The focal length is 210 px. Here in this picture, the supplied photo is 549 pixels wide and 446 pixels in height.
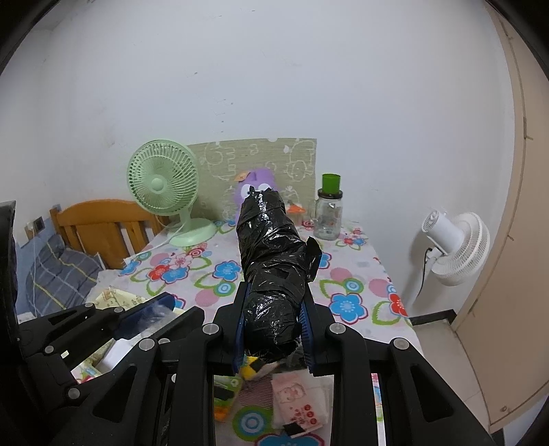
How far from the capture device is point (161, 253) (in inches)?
22.34

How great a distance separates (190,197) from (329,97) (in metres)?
0.512

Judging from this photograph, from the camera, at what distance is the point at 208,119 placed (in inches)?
23.26

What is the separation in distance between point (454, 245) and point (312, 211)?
1.753 feet

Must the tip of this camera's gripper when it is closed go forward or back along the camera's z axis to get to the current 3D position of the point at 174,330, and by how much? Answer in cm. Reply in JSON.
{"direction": "back", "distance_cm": 2.3}

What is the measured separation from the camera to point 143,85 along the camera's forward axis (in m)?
0.515

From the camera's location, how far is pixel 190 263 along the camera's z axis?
20.44 inches

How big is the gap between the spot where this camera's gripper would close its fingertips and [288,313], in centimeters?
4.3

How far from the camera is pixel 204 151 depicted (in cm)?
64.5

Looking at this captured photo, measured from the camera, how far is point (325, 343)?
0.071 m

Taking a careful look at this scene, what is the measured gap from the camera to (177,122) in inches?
23.39

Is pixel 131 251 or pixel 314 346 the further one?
pixel 131 251

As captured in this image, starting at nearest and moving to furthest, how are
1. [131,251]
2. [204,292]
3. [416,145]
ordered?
[204,292], [416,145], [131,251]

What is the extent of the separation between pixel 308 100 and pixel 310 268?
2.037ft

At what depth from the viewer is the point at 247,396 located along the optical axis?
0.231m

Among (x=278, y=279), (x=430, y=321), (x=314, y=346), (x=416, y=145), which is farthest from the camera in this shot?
(x=430, y=321)

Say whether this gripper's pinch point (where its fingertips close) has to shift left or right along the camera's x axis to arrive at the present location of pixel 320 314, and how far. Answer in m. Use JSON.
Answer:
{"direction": "right", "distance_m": 0.020}

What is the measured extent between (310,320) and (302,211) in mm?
535

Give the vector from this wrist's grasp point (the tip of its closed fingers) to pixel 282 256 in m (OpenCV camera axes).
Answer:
(0.004, -0.025, -0.017)

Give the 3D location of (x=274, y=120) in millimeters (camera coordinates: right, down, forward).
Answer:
(4, -355, 587)

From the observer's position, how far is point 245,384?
246 millimetres

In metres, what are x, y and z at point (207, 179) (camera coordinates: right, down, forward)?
(-0.228, -0.193, 0.690)

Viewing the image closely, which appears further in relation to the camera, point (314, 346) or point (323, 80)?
point (323, 80)

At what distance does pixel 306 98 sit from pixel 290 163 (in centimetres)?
22.2

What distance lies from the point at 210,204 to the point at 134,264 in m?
0.342

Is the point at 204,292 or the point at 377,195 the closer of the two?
the point at 204,292

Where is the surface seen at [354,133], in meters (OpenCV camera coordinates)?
(0.261, -0.325, 0.583)
